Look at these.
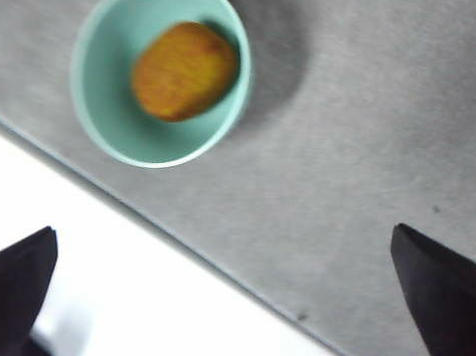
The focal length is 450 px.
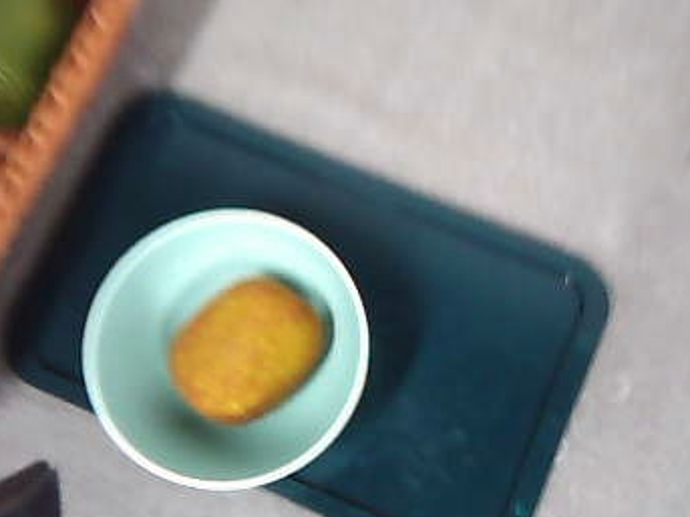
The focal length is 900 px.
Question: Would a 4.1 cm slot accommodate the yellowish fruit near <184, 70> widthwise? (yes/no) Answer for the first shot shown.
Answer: no

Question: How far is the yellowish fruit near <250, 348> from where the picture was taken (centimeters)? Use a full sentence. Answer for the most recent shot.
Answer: The yellowish fruit near <250, 348> lies at roughly 40 cm from the camera.

